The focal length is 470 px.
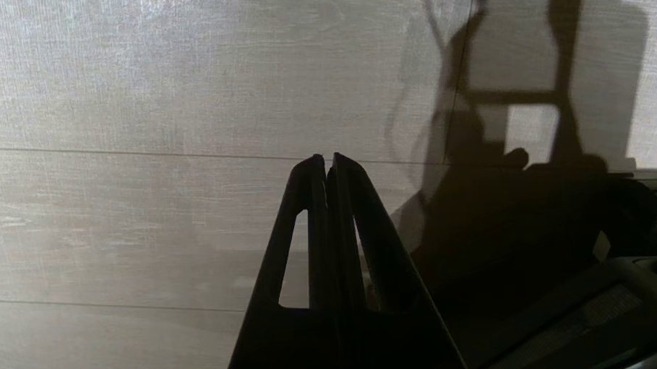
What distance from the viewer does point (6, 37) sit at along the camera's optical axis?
421 mm

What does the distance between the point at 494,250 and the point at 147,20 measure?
43.6cm

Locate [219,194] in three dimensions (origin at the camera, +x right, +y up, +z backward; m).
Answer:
(-0.118, -0.010, -0.498)

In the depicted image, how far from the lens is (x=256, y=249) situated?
52.9cm

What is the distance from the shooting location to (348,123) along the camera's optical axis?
0.48 meters

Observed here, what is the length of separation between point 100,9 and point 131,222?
0.22 metres

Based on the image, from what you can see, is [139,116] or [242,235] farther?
[242,235]

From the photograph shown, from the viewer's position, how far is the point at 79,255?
519 millimetres

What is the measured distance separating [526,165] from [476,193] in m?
0.06

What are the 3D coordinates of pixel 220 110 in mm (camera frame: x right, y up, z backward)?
(-108, 74, -463)

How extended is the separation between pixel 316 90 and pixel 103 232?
284mm

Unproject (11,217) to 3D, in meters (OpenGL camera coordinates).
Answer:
(-0.354, -0.037, -0.495)

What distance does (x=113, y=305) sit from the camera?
0.55m

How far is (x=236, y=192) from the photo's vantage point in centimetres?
49.8

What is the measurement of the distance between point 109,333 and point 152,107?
0.30 metres

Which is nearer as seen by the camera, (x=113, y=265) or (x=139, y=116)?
(x=139, y=116)

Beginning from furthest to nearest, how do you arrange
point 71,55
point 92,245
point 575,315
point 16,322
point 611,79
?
point 16,322 > point 92,245 > point 611,79 > point 71,55 > point 575,315

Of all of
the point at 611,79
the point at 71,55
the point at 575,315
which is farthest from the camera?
the point at 611,79

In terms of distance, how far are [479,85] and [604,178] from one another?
175mm

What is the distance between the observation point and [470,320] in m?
0.59

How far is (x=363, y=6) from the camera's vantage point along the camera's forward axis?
0.43 meters

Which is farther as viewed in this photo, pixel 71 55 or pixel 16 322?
pixel 16 322

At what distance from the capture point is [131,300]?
1.796 feet
